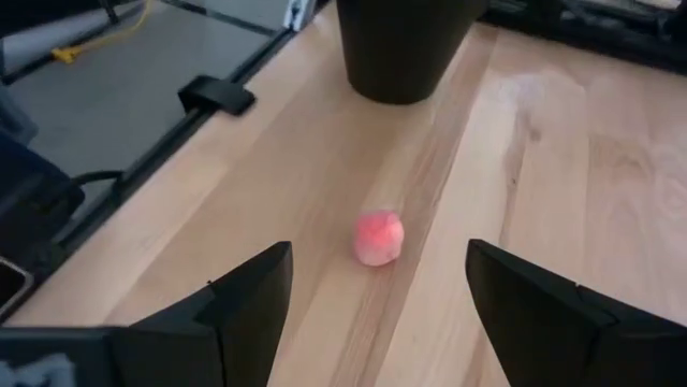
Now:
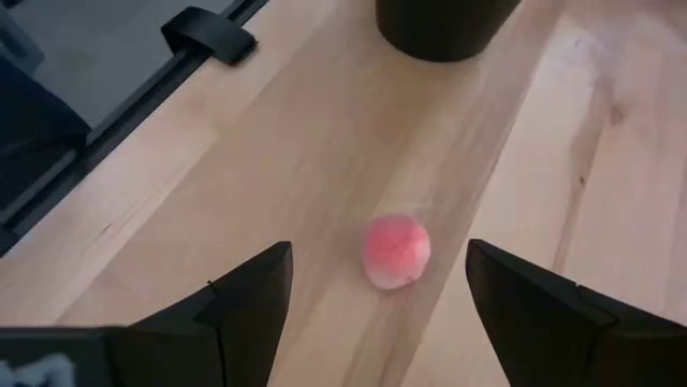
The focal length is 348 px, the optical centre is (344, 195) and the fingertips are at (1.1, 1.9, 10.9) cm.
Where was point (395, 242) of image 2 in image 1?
[377, 226]
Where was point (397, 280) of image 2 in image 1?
[382, 257]
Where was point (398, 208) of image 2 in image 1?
[377, 209]
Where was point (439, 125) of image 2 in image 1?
[403, 150]
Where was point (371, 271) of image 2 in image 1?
[362, 252]
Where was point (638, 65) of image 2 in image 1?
[546, 100]
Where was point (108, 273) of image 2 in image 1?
[149, 274]
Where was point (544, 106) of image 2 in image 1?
[480, 132]
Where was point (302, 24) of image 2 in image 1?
[290, 83]
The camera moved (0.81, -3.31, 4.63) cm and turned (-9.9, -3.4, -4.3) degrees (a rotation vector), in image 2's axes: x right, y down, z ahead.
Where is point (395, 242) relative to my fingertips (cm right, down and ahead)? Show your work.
Match in image 1: (377, 226)
Lens distortion: small
Corrected for the turn = (377, 226) rotated by (9.9, 3.4, 4.3) degrees = (398, 169)
Parallax in y = 169 − 242 = -73 px
Pixels from centre = 169 − 195 = -26 px
Depth = (focal length × move down − pixels from centre × move ahead) / parallax = (348 × (-3.31) − (-26) × 4.63) / (-73) = (-1151.88 − (-120.38)) / (-73) = -1031.5 / (-73) = 14.1 cm
Right of the camera = (x − centre x) × depth / focal length = (395 − 344) × 14.1 / 348 = 2.1 cm
Down from the camera = (y − centre y) × depth / focal length = (242 − 195) × 14.1 / 348 = 1.9 cm
Offset = (right, down, depth) − fingertips = (2.1, 1.9, 14.1) − (1.1, 1.9, 10.9) = (1.0, 0.0, 3.2) cm
Between the fingers? no
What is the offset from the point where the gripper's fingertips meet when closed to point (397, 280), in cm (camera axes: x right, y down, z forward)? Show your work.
Match in image 1: (382, 257)
Lens distortion: small
Corrected for the turn = (382, 257) rotated by (9.9, 3.4, 4.3) degrees = (400, 200)
Parallax in y = 200 − 280 = -80 px
Pixels from centre = 200 − 195 = 5 px
Depth = (focal length × move down − pixels from centre × move ahead) / parallax = (348 × (-3.31) − 5 × 4.63) / (-80) = (-1151.88 − 23.15) / (-80) = -1175.03 / (-80) = 14.7 cm
Right of the camera = (x − centre x) × depth / focal length = (397 − 344) × 14.7 / 348 = 2.2 cm
Down from the camera = (y − centre y) × depth / focal length = (280 − 195) × 14.7 / 348 = 3.6 cm
Offset = (right, down, depth) − fingertips = (2.2, 3.6, 14.7) − (1.1, 1.9, 10.9) = (1.1, 1.7, 3.8) cm
Between the fingers? no
